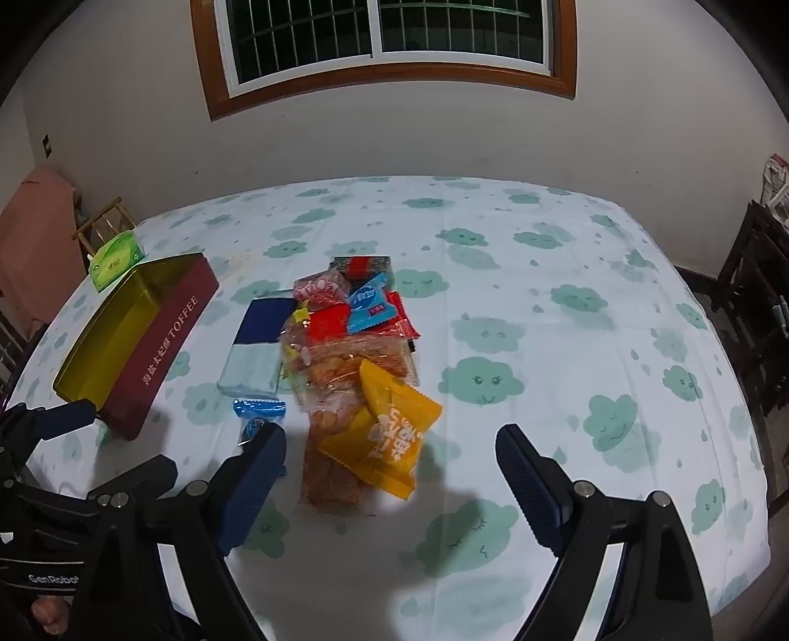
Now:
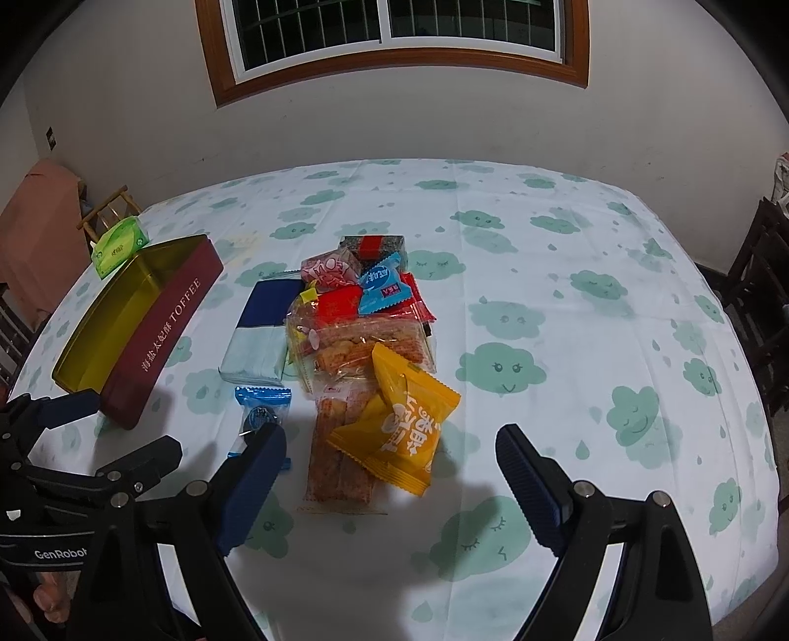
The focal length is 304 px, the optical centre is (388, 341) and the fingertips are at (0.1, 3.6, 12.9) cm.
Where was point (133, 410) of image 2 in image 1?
[134, 421]
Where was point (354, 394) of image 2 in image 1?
[344, 406]
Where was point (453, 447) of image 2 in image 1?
[436, 454]
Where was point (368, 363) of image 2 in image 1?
[356, 378]
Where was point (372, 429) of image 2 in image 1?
[359, 438]
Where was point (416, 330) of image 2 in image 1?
[401, 346]
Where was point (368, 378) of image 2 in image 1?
[356, 392]
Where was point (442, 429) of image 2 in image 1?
[424, 438]
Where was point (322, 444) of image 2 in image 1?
[315, 451]
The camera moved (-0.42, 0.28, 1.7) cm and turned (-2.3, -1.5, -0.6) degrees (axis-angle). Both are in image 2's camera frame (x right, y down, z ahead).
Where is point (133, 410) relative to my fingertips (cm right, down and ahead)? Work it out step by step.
Same point in image 1: (134, 421)
Lens distortion: too large to triangulate
Depth by eye ≈ 20.1 cm
Right of the camera ≈ -23.7 cm
Down from the camera ≈ 6.4 cm
Offset = (right, down, depth) - fingertips = (-23.7, 6.4, 20.1) - (0.1, 3.6, 12.9) = (-23.8, 2.8, 7.2) cm
Is that point where the fingertips would close? no
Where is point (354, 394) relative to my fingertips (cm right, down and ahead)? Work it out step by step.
Same point in image 1: (344, 406)
Lens distortion: small
Corrected for the turn = (344, 406) rotated by (2.3, 1.5, 0.6) degrees = (352, 393)
Parallax in x = 352 - 354 = -2 px, too small to triangulate
Depth by eye ≈ 19.5 cm
Right of the camera = (x - centre x) * depth / focal length = (354 - 388) * 19.5 / 304 = -2.2 cm
Down from the camera = (y - centre y) * depth / focal length = (394 - 341) * 19.5 / 304 = 3.4 cm
Offset = (right, down, depth) - fingertips = (-2.2, 3.4, 19.5) - (0.1, 3.6, 12.9) = (-2.3, -0.2, 6.6) cm
Is that point where the fingertips would close? no
